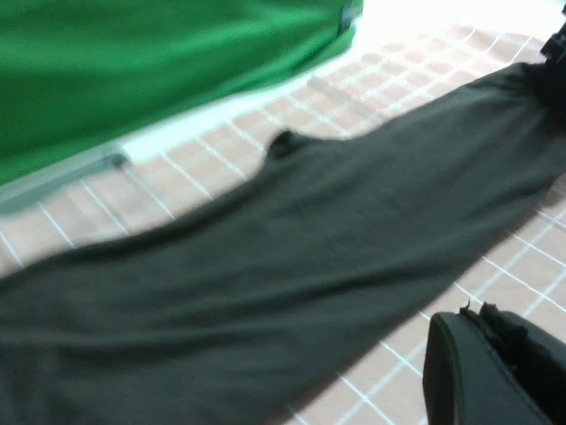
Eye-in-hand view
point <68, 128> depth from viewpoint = 22.7 in
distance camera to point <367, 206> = 19.9 in
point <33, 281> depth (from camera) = 18.2 in
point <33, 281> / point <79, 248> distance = 1.9 in
